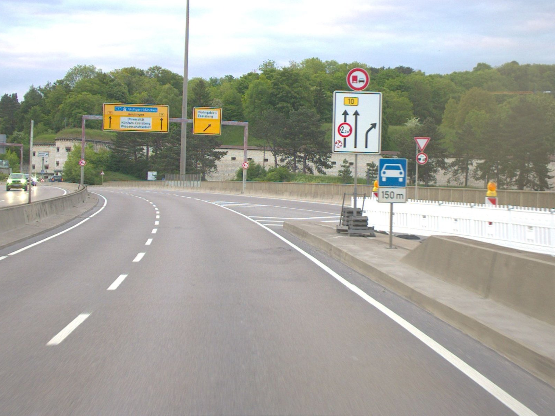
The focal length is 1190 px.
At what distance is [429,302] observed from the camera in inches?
601

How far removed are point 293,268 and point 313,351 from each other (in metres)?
11.1

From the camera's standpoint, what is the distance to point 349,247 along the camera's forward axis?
25.0 m

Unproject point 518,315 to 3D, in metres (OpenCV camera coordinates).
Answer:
(2.53, 1.12, 12.53)

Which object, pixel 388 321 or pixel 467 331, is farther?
pixel 388 321

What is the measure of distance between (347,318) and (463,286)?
104 inches

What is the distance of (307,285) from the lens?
60.8ft

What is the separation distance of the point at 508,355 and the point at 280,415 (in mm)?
3560

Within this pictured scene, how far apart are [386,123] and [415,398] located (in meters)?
22.2

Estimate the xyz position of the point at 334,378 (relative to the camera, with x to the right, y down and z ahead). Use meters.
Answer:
(0.46, 1.37, 9.65)

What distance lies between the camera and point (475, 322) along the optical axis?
1248 centimetres

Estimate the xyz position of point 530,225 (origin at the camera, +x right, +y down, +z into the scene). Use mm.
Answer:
(5684, 390, 26824)

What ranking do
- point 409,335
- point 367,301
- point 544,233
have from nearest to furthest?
point 409,335 → point 367,301 → point 544,233

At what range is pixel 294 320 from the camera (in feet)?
44.9

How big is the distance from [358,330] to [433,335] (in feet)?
2.86

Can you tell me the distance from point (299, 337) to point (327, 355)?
1373 millimetres

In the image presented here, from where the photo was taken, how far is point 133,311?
1480 cm

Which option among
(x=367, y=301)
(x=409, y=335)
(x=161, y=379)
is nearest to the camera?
(x=161, y=379)

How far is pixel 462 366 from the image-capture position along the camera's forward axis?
10.2 metres

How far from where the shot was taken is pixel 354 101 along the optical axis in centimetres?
3048

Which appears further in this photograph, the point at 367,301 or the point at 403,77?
the point at 403,77

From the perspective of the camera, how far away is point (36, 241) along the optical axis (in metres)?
30.5

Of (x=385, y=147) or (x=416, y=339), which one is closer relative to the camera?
(x=416, y=339)
